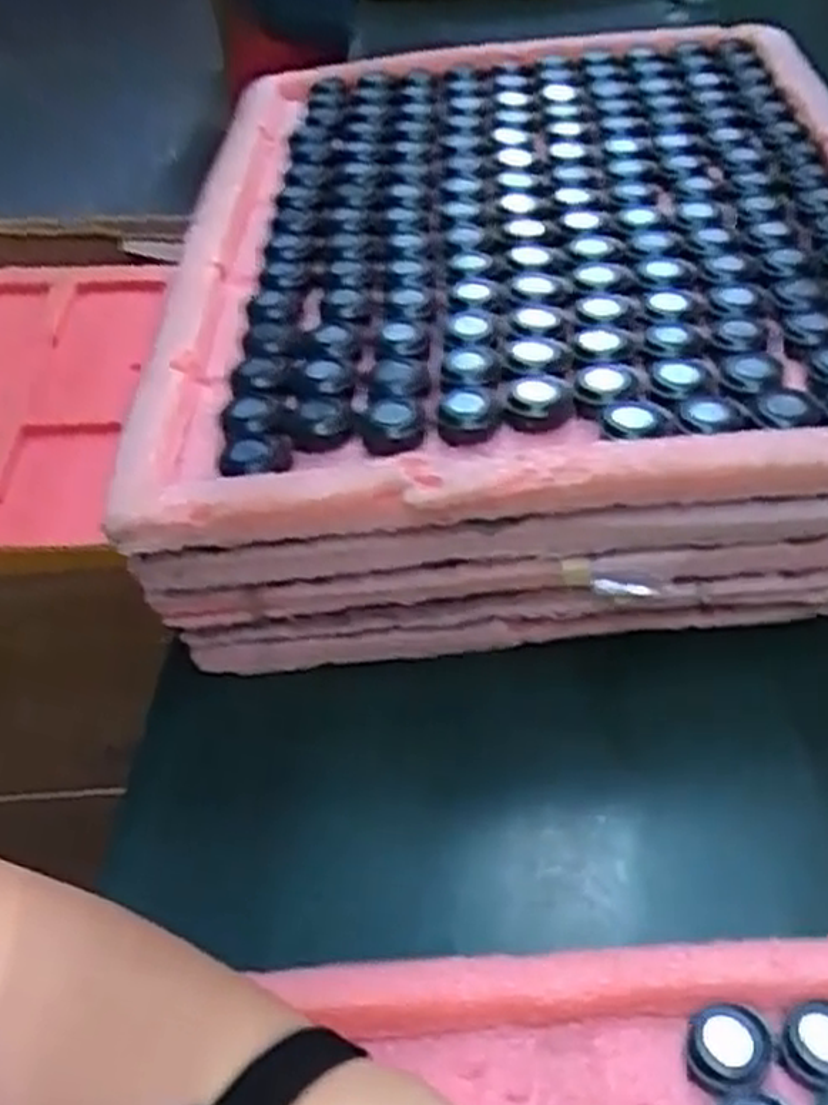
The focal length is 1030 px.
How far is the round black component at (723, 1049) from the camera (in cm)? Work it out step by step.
Edge pixels: (725, 1003), (725, 1094)
Physical size ≈ 3.0 cm
Size in the image = 1094 − 1003 = 91 px
Depth = focal length × physical size ÷ size in the image = 1030 × 3.0 ÷ 91 = 34.0 cm
